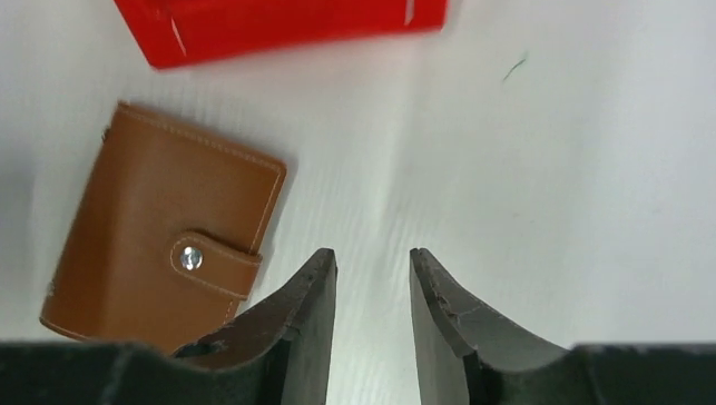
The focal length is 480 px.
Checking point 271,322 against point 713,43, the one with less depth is point 271,322.
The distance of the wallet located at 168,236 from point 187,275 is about 0.7 inches.
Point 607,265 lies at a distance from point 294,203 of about 6.4 inches.
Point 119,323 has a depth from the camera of 8.5 inches.
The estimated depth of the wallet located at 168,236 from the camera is 8.4 inches.
